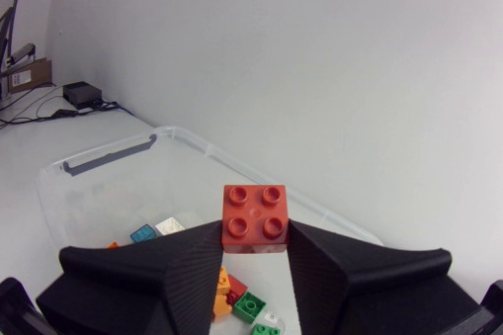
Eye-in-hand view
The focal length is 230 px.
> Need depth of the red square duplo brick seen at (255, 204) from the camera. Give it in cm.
10.3 cm
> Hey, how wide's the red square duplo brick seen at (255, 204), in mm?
30 mm
